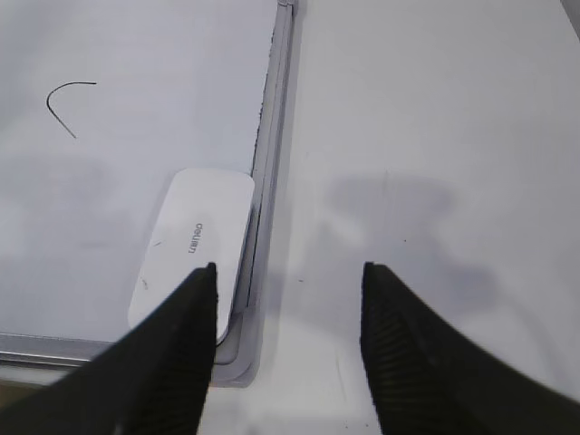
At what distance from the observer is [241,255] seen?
0.293 metres

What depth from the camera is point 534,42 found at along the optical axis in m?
0.488

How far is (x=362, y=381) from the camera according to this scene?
29.0 centimetres

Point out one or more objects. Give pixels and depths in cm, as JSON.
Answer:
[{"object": "white table", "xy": [435, 137], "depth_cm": 40.8}]

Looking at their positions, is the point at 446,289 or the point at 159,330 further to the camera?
the point at 446,289

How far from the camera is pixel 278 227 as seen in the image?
0.351 metres

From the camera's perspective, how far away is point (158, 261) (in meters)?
0.285

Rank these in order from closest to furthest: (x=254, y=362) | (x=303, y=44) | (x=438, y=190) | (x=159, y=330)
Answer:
(x=159, y=330), (x=254, y=362), (x=438, y=190), (x=303, y=44)

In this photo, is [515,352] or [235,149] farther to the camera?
[235,149]

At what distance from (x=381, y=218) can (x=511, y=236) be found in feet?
0.334

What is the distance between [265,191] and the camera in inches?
14.17

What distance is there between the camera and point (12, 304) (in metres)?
0.298

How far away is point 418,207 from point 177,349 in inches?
12.18

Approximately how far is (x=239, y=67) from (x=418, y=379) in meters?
0.407

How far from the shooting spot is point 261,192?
359 millimetres

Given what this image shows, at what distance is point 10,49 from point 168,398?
19.39 inches

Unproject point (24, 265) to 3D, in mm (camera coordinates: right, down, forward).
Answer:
(-187, 45, 315)

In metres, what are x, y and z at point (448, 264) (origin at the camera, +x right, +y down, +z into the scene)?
(0.118, 0.048, 0.338)
